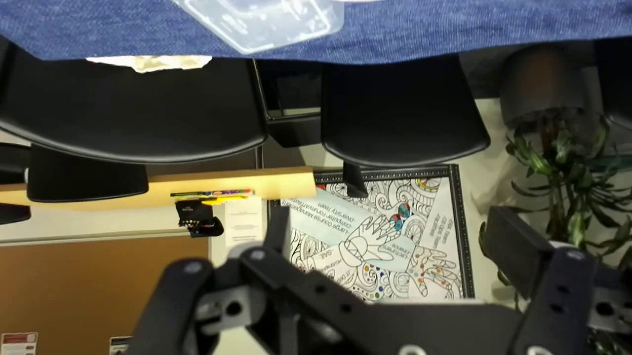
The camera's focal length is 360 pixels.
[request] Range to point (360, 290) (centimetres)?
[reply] Somewhere near 250.7 cm.
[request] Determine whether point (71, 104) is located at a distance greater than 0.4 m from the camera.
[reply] Yes
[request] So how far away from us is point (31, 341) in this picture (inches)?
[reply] 94.0 in or so.
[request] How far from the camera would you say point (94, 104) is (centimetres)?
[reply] It's 71.4 cm away.
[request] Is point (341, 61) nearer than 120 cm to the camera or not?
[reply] Yes
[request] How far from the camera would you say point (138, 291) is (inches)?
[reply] I'd say 96.1 in.
